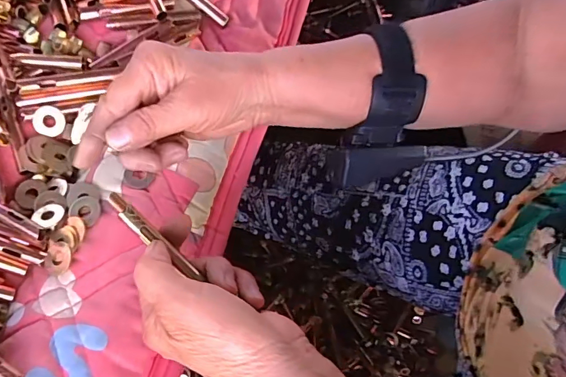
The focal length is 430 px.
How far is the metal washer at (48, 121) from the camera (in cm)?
36.0
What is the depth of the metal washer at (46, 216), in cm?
33.0
